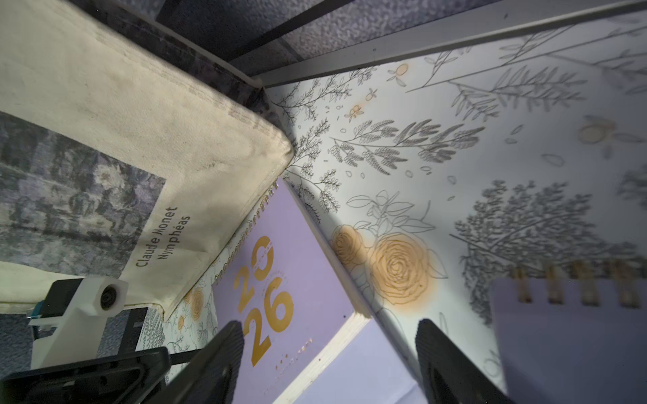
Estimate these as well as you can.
With 3 in more along my pointing direction, would I still be short of the lilac cover at (324, 309)? Yes or no?
Answer: no
Is the pointing axis of your fingers within 2 in of the lilac cover at (324, 309)? Yes or no?
Answer: yes
